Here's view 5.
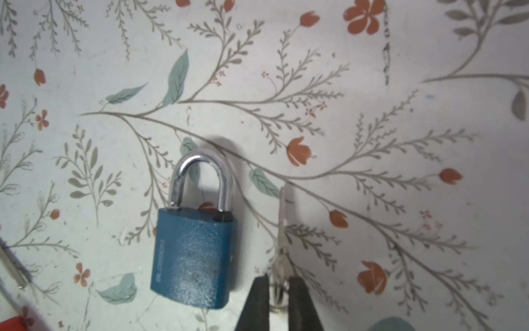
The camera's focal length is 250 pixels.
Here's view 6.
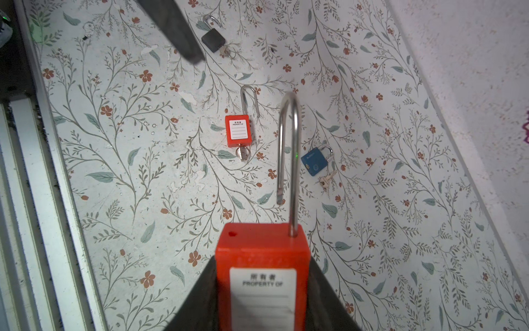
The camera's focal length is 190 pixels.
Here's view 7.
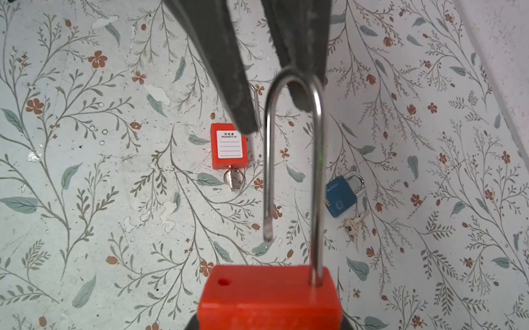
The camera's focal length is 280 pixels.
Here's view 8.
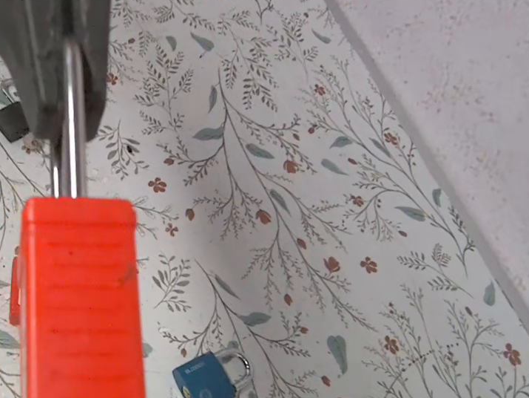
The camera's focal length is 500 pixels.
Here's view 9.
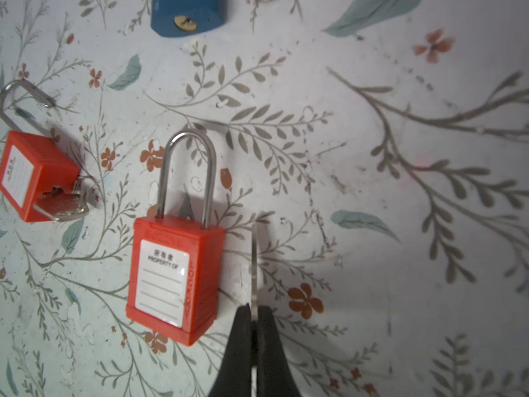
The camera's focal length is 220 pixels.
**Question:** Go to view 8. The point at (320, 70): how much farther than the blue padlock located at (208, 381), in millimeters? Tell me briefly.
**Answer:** Around 299 mm deeper.

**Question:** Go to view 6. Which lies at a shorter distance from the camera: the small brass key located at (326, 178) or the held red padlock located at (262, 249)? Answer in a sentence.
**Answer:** Pretty sure it's the held red padlock.

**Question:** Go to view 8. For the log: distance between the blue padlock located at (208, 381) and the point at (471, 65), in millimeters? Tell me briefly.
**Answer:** Roughly 467 mm.

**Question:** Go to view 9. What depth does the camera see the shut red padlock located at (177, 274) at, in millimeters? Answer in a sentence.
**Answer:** It's about 95 mm away.

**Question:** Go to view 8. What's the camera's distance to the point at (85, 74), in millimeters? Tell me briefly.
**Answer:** Somewhere near 107 mm.

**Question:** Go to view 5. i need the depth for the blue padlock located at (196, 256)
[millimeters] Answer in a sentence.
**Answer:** It's about 111 mm away.

